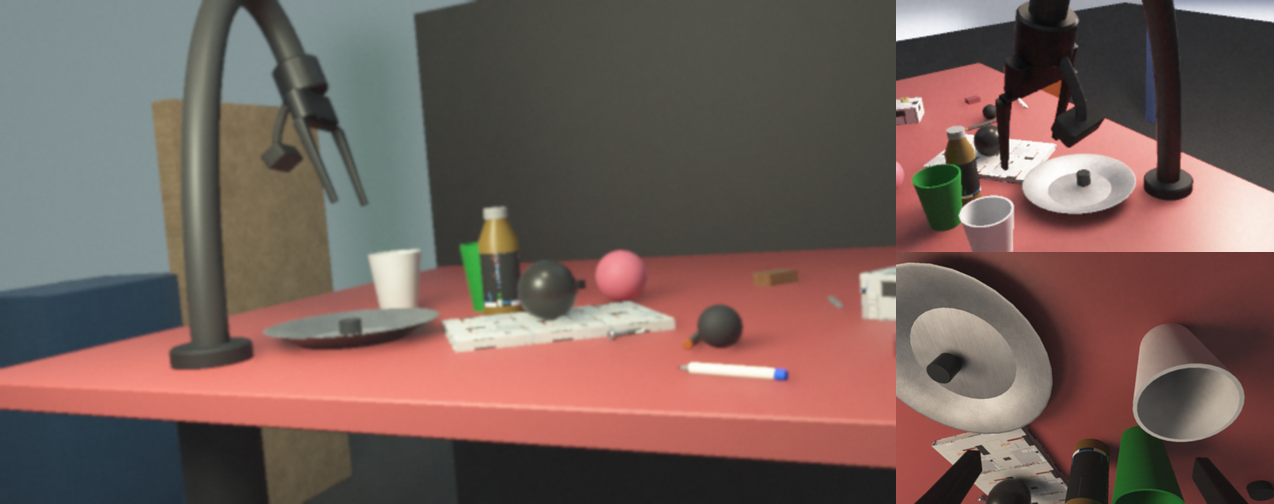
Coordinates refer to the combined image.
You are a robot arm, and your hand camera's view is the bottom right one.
offset to the cylinder at pixel (944, 368), gripper frame	0.150 m left / 0.000 m up / 0.155 m forward
the cap at pixel (1260, 490) vertical offset from gripper line, tool frame	0.187 m down
the bottle at pixel (1089, 473) distance from fingertips	0.208 m
jaw tip to the book at pixel (1010, 462) distance	0.308 m
